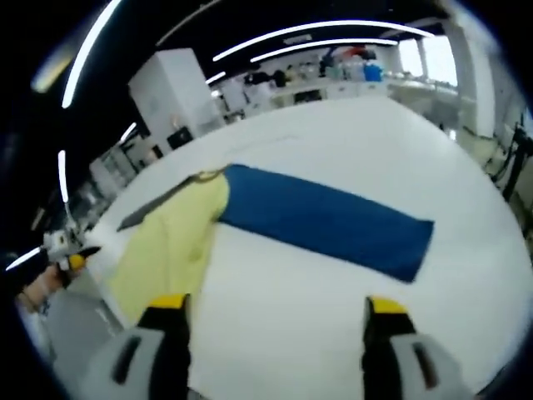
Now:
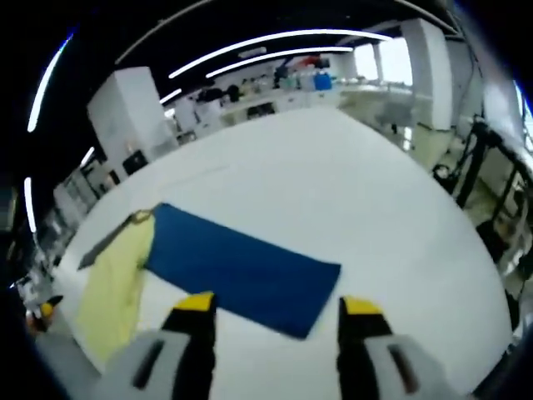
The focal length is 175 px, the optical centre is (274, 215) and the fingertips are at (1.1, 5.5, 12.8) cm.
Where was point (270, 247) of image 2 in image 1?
[362, 202]
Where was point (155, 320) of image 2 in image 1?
[233, 271]
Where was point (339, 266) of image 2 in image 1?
[432, 223]
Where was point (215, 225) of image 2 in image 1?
[301, 181]
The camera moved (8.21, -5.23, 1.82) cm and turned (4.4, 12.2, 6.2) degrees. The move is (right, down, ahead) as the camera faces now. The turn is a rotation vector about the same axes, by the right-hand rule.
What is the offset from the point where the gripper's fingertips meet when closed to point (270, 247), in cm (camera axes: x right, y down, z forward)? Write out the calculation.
Same point in image 1: (362, 202)
Lens distortion: too large to triangulate
Depth by eye: about 22.2 cm
Right of the camera = (x - centre x) * depth / focal length = (270 - 274) * 22.2 / 175 = -0.5 cm
Down from the camera = (y - centre y) * depth / focal length = (247 - 215) * 22.2 / 175 = 4.1 cm
From the fingertips = (right, down, depth) - fingertips = (-0.5, 4.1, 22.2) - (1.1, 5.5, 12.8) = (-1.6, -1.4, 9.4) cm
Would closing now pinch that exact spot? no
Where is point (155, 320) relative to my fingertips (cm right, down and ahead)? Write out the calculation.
Same point in image 1: (233, 271)
Lens distortion: too large to triangulate
Depth by eye: about 17.0 cm
Right of the camera: about -16.7 cm
Down from the camera: about 14.7 cm
From the fingertips = (right, down, depth) - fingertips = (-16.7, 14.7, 17.0) - (1.1, 5.5, 12.8) = (-17.8, 9.2, 4.2) cm
Would closing now pinch that exact spot? no
